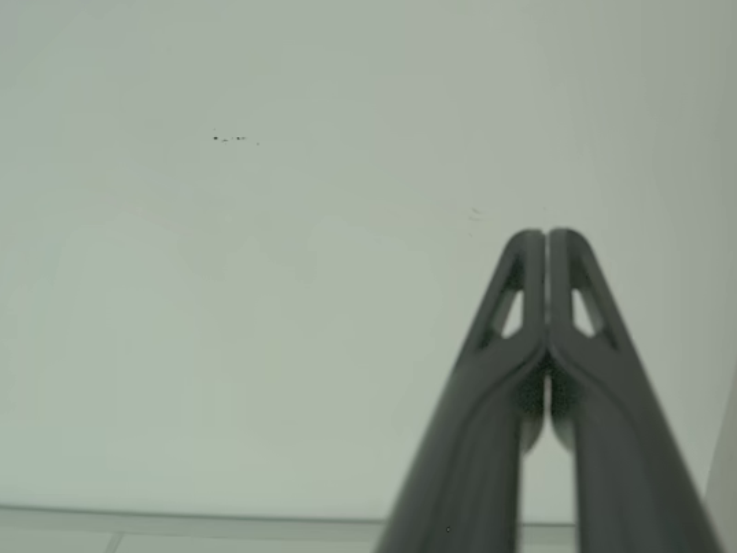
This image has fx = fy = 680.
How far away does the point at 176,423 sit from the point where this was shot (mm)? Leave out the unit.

734

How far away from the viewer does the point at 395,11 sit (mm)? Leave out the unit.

460

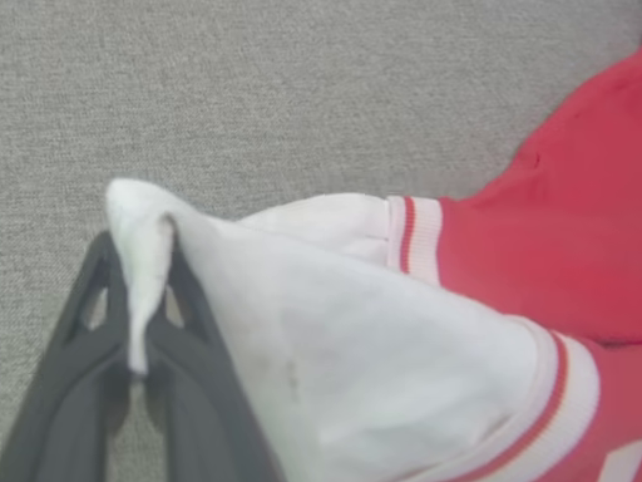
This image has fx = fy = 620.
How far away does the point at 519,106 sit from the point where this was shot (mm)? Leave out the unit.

278

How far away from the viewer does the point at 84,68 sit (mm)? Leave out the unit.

208

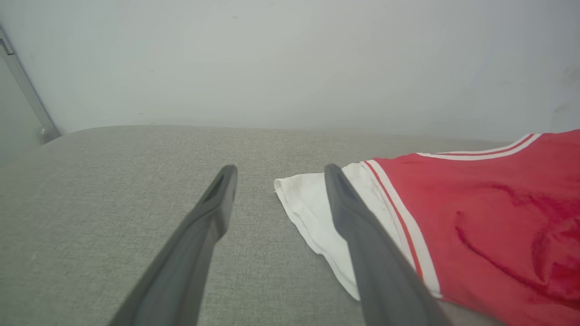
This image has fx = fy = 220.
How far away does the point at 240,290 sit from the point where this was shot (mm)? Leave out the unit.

156

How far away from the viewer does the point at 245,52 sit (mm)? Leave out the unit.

491

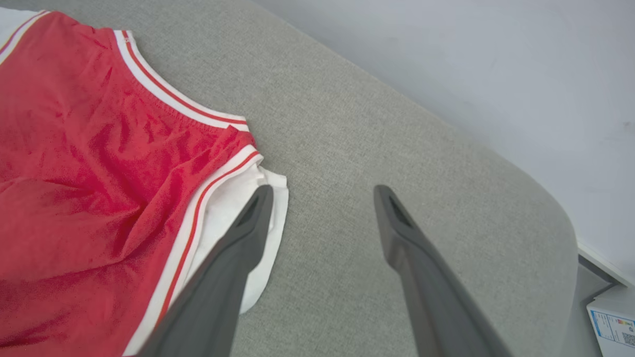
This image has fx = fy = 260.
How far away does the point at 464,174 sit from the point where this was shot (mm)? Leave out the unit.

271

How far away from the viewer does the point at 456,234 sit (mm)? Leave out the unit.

248

